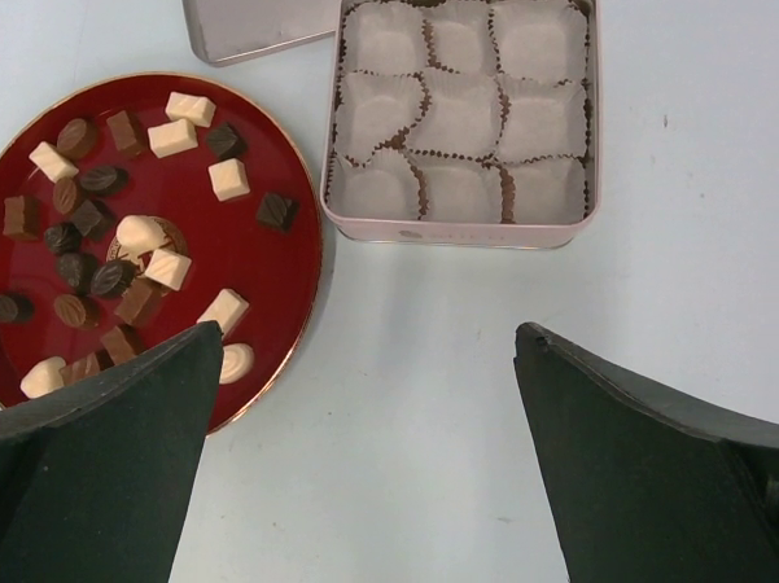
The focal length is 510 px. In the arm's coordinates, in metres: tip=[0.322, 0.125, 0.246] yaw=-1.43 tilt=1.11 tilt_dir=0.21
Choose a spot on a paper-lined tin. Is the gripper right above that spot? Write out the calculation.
Paper-lined tin: at (561, 184)
Where the gripper would land: (414, 365)
Error right in the picture ≈ 0.107 m
Error up in the picture ≈ 0.122 m
Picture right, in the arm's axes = (cos(yaw), sin(yaw)) = (cos(-1.43), sin(-1.43)) = (0.140, -0.990)
Picture up, in the arm's axes = (-sin(yaw), cos(yaw)) = (0.990, 0.140)
Move = error right * picture right + error up * picture up = 0.107 * (0.140, -0.990) + 0.122 * (0.990, 0.140) = (0.136, -0.089) m
New position = tip + move = (0.322, 0.125) + (0.136, -0.089) = (0.458, 0.036) m
Distance to move = sqrt(0.136^2 + (-0.089)^2) = 0.163 m
Lined up (within 0.02 m)? 0.163 >= 0.02, so no
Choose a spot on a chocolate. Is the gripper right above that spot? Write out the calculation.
Chocolate: at (77, 139)
Where the gripper would land: (414, 365)
Error right in the picture ≈ -0.276 m
Error up in the picture ≈ 0.187 m
Picture right, in the arm's axes = (cos(yaw), sin(yaw)) = (cos(-1.43), sin(-1.43)) = (0.140, -0.990)
Picture up, in the arm's axes = (-sin(yaw), cos(yaw)) = (0.990, 0.140)
Move = error right * picture right + error up * picture up = -0.276 * (0.140, -0.990) + 0.187 * (0.990, 0.140) = (0.146, 0.299) m
New position = tip + move = (0.322, 0.125) + (0.146, 0.299) = (0.468, 0.424) m
Distance to move = sqrt(0.146^2 + 0.299^2) = 0.333 m
Lined up (within 0.02 m)? 0.333 >= 0.02, so no
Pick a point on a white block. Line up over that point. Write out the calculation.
White block: at (175, 136)
Where the gripper would land: (414, 365)
Error right in the picture ≈ -0.187 m
Error up in the picture ≈ 0.182 m
Picture right, in the arm's axes = (cos(yaw), sin(yaw)) = (cos(-1.43), sin(-1.43)) = (0.140, -0.990)
Picture up, in the arm's axes = (-sin(yaw), cos(yaw)) = (0.990, 0.140)
Move = error right * picture right + error up * picture up = -0.187 * (0.140, -0.990) + 0.182 * (0.990, 0.140) = (0.154, 0.211) m
New position = tip + move = (0.322, 0.125) + (0.154, 0.211) = (0.476, 0.336) m
Distance to move = sqrt(0.154^2 + 0.211^2) = 0.261 m
Already lined up (within 0.02 m)? 0.261 >= 0.02, so no
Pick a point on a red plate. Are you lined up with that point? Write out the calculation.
Red plate: at (270, 266)
Where the gripper would land: (414, 365)
Error right in the picture ≈ -0.110 m
Error up in the picture ≈ 0.076 m
Picture right, in the arm's axes = (cos(yaw), sin(yaw)) = (cos(-1.43), sin(-1.43)) = (0.140, -0.990)
Picture up, in the arm's axes = (-sin(yaw), cos(yaw)) = (0.990, 0.140)
Move = error right * picture right + error up * picture up = -0.110 * (0.140, -0.990) + 0.076 * (0.990, 0.140) = (0.060, 0.120) m
New position = tip + move = (0.322, 0.125) + (0.060, 0.120) = (0.382, 0.245) m
Distance to move = sqrt(0.060^2 + 0.120^2) = 0.134 m
Lined up (within 0.02 m)? 0.134 >= 0.02, so no
